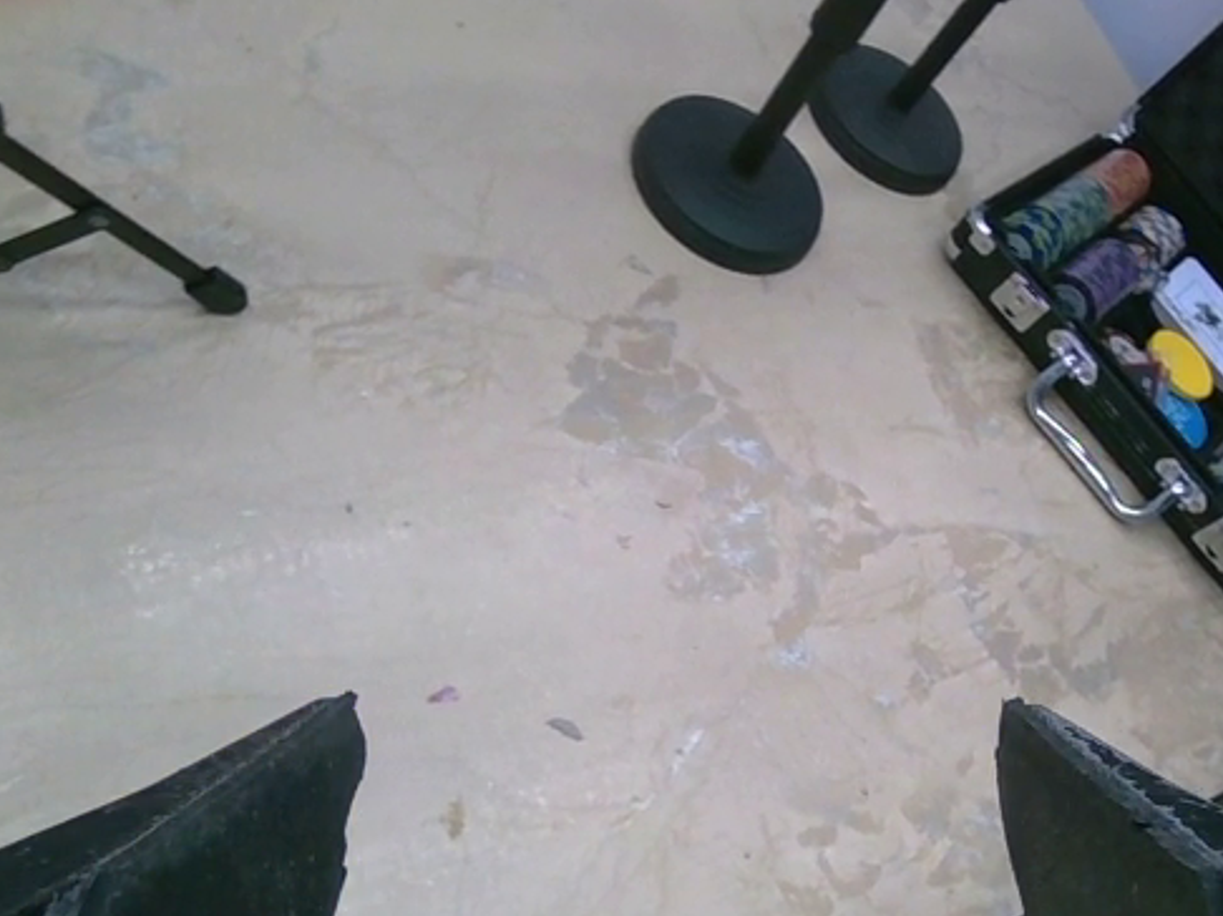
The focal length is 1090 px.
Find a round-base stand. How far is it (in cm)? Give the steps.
Position in the image: (746, 220)
Edge pixels: (645, 121), (808, 251)
Size in the image = √((808 − 645)² + (251 − 121)²) = 208 px
Physical size ≈ 10.7 cm
Distance = focal length × physical size / size in the image = 1090 × 10.7 / 208 = 56.1 cm
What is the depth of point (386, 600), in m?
0.40
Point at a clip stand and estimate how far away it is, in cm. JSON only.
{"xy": [879, 111], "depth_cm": 65.9}
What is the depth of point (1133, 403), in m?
0.61
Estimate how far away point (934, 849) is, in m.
0.46
